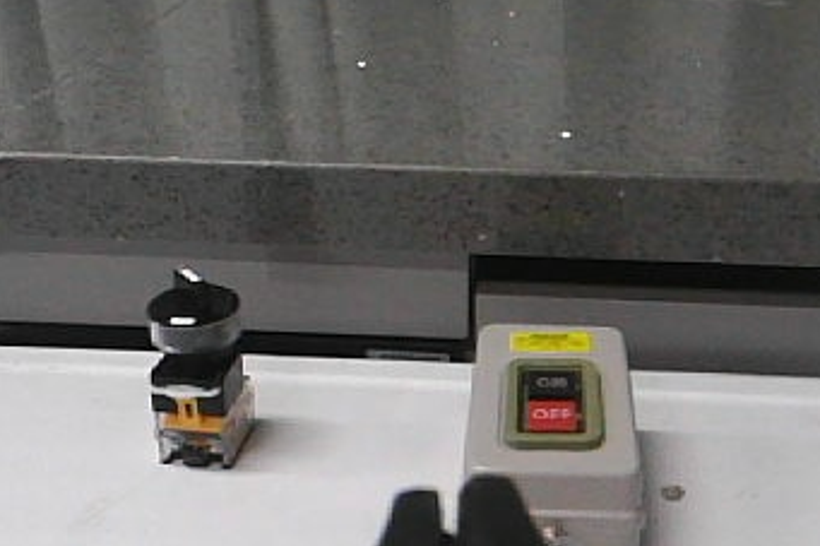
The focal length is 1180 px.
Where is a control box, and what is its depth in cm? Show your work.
Location: (551, 410)
Opposite edges: (465, 458), (638, 458)
Size in pixels = 638 − 465 = 173 px
Actual size ≈ 5.6 cm
Distance from the camera = focal length × actual size / size in pixels = 1180 × 5.6 / 173 = 38.2 cm
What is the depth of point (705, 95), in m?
0.593
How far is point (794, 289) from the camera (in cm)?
51.1
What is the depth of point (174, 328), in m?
0.436
